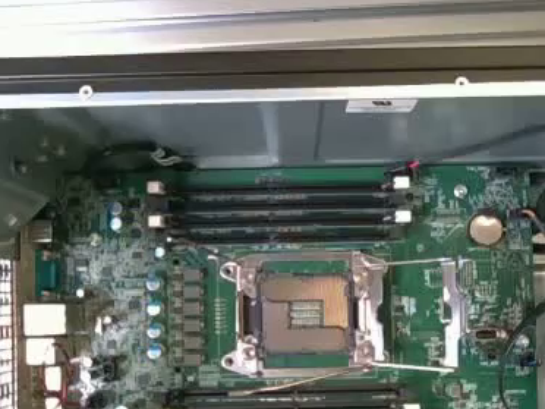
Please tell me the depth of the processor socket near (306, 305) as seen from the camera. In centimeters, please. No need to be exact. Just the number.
36
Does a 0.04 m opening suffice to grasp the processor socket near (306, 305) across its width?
no
